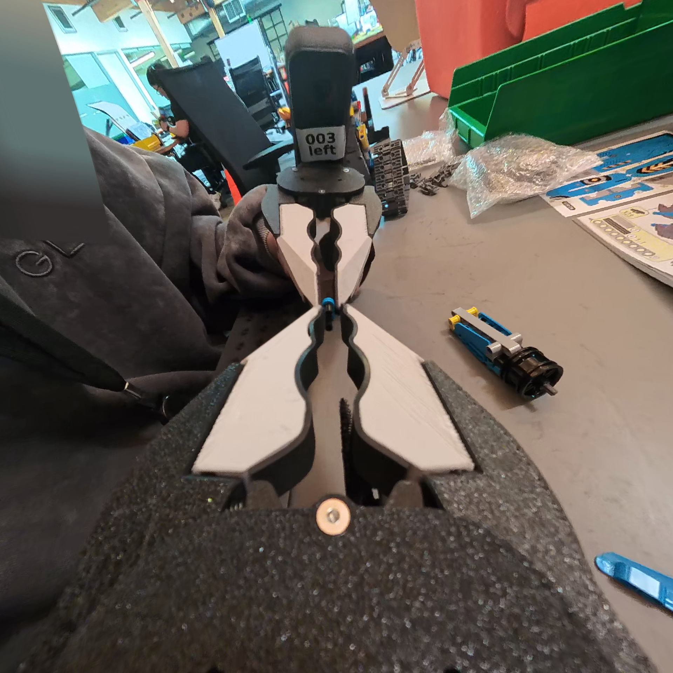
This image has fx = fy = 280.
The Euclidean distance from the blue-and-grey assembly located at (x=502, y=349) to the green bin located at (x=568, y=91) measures 15.2 inches.
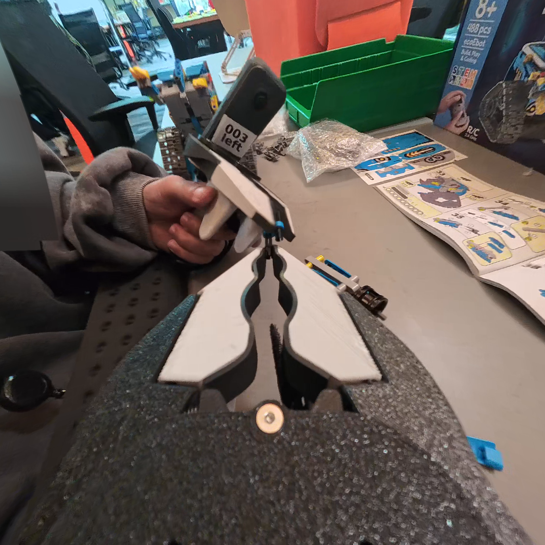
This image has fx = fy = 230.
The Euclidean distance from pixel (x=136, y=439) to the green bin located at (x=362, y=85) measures 20.6 inches.
